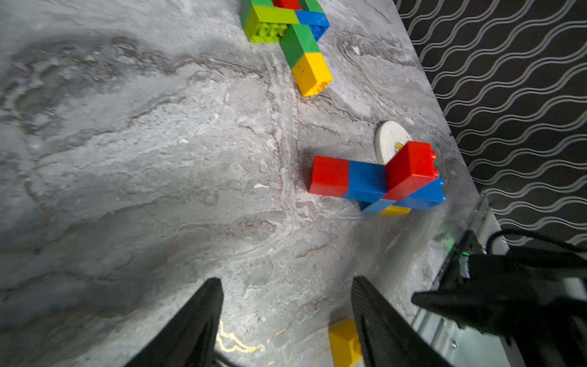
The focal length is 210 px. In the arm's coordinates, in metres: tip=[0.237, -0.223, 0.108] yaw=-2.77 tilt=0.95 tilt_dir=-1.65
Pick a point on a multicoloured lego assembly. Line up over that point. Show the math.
Multicoloured lego assembly: pixel (400, 186)
Where the gripper would land: (229, 274)
Error right in the picture ≈ 0.128 m
Error up in the picture ≈ 0.068 m
Picture right, in the arm's axes = (cos(yaw), sin(yaw)) = (cos(-2.77), sin(-2.77)) = (-0.932, -0.363)
Picture up, in the arm's axes = (-sin(yaw), cos(yaw)) = (0.363, -0.932)
Move = error right × picture right + error up × picture up = 0.128 × (-0.932, -0.363) + 0.068 × (0.363, -0.932) = (-0.095, -0.110) m
New position = tip + move = (0.237, -0.223) + (-0.095, -0.110) = (0.142, -0.333) m
Length of the move = √((-0.095)² + (-0.110)²) = 0.145 m
Lined up to begin with (within 0.02 m)? 0.145 ≥ 0.02, so no
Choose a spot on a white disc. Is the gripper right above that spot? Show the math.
White disc: pixel (392, 136)
Where the gripper would land: (229, 274)
Error right in the picture ≈ 0.266 m
Error up in the picture ≈ 0.195 m
Picture right, in the arm's axes = (cos(yaw), sin(yaw)) = (cos(-2.77), sin(-2.77)) = (-0.932, -0.363)
Picture up, in the arm's axes = (-sin(yaw), cos(yaw)) = (0.363, -0.932)
Move = error right × picture right + error up × picture up = 0.266 × (-0.932, -0.363) + 0.195 × (0.363, -0.932) = (-0.177, -0.278) m
New position = tip + move = (0.237, -0.223) + (-0.177, -0.278) = (0.060, -0.501) m
Length of the move = √((-0.177)² + (-0.278)²) = 0.330 m
Lined up (within 0.02 m)? 0.330 ≥ 0.02, so no
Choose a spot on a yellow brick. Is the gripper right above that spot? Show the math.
Yellow brick: pixel (310, 70)
Where the gripper would land: (229, 274)
Error right in the picture ≈ 0.072 m
Error up in the picture ≈ 0.215 m
Picture right, in the arm's axes = (cos(yaw), sin(yaw)) = (cos(-2.77), sin(-2.77)) = (-0.932, -0.363)
Picture up, in the arm's axes = (-sin(yaw), cos(yaw)) = (0.363, -0.932)
Move = error right × picture right + error up × picture up = 0.072 × (-0.932, -0.363) + 0.215 × (0.363, -0.932) = (0.011, -0.227) m
New position = tip + move = (0.237, -0.223) + (0.011, -0.227) = (0.248, -0.450) m
Length of the move = √(0.011² + (-0.227)²) = 0.227 m
Lined up (within 0.02 m)? 0.227 ≥ 0.02, so no
